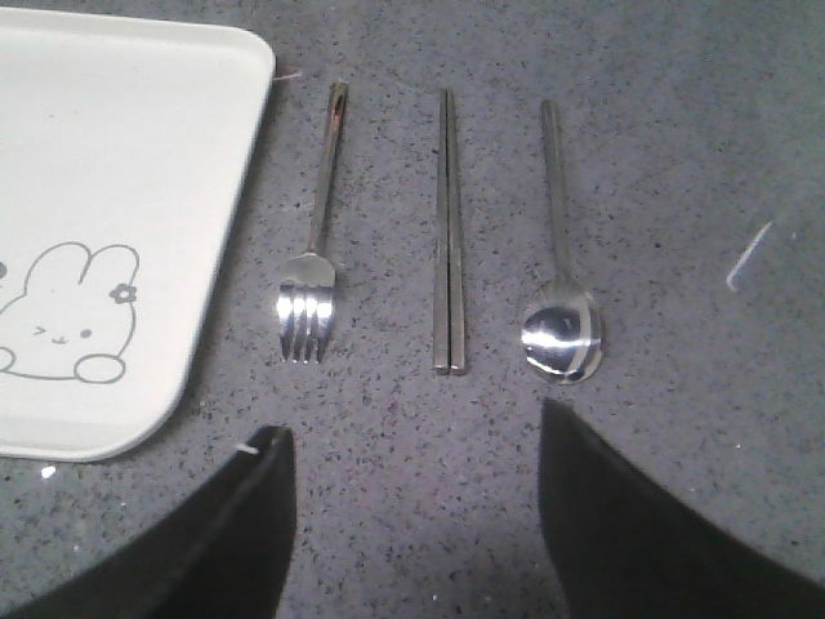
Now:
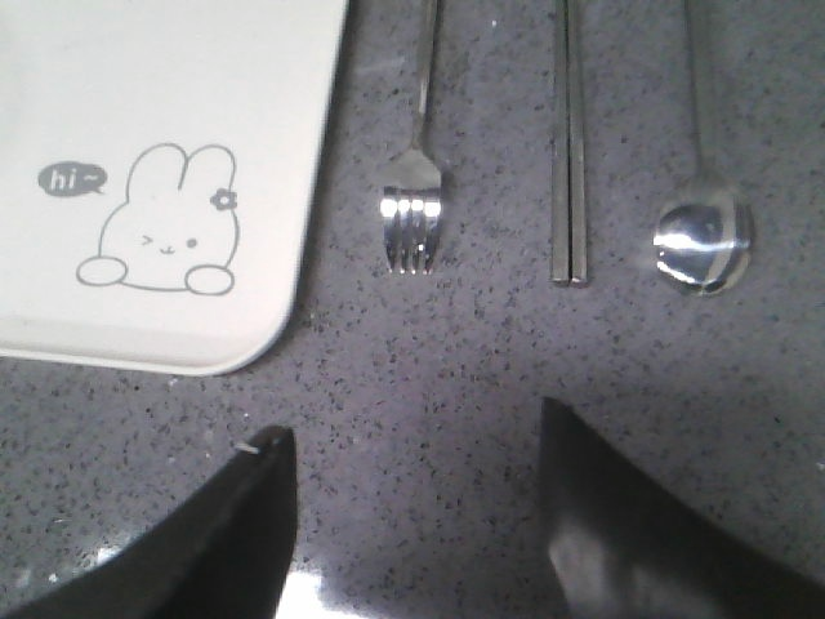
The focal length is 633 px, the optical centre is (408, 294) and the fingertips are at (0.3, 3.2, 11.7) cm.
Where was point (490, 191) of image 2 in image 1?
[380, 291]
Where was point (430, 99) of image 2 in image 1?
[328, 212]
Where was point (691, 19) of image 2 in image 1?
[549, 160]
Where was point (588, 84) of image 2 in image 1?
[465, 206]
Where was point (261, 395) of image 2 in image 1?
[141, 483]
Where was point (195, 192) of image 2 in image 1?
[95, 287]
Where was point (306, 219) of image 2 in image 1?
[203, 311]
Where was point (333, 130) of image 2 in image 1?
[237, 236]
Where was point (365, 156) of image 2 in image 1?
[266, 259]
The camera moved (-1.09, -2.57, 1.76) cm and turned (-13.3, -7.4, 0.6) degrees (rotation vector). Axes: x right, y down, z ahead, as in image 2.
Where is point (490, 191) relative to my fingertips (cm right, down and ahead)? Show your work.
Match in image 1: (380, 291)
Lens distortion: small
Corrected for the turn = (380, 291) rotated by (13.3, 7.4, -0.6) degrees = (462, 141)
Disparity in y = 141 − 191 = -50 px
Pixels from centre = 141 − 294 = -153 px
Depth = (focal length × move down − pixels from centre × move ahead) ÷ disparity = (633 × (-2.57) − (-153) × 1.76) ÷ (-50) = (-1626.81 − (-269.28)) ÷ (-50) = -1357.53 ÷ (-50) = 27.2 cm
Right of the camera = (x − centre x) × depth ÷ focal length = (490 − 408) × 27.2 ÷ 633 = 3.5 cm
Down from the camera = (y − centre y) × depth ÷ focal length = (191 − 294) × 27.2 ÷ 633 = -4.4 cm
Offset = (right, down, depth) − fingertips = (3.5, -4.4, 27.2) − (0.3, 3.2, 11.7) = (3.2, -7.6, 15.5) cm
Between the fingers? no
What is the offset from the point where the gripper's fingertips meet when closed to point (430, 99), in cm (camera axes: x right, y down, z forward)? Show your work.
Match in image 1: (328, 212)
Lens distortion: small
Corrected for the turn = (328, 212) rotated by (13.3, 7.4, -0.6) degrees = (407, 57)
Disparity in y = 57 − 99 = -42 px
Pixels from centre = 57 − 294 = -237 px
Depth = (focal length × move down − pixels from centre × move ahead) ÷ disparity = (633 × (-2.57) − (-237) × 1.76) ÷ (-42) = (-1626.81 − (-417.12)) ÷ (-42) = -1209.69 ÷ (-42) = 28.8 cm
Right of the camera = (x − centre x) × depth ÷ focal length = (430 − 408) × 28.8 ÷ 633 = 1.0 cm
Down from the camera = (y − centre y) × depth ÷ focal length = (99 − 294) × 28.8 ÷ 633 = -8.9 cm
Offset = (right, down, depth) − fingertips = (1.0, -8.9, 28.8) − (0.3, 3.2, 11.7) = (0.7, -12.1, 17.1) cm
Between the fingers? no
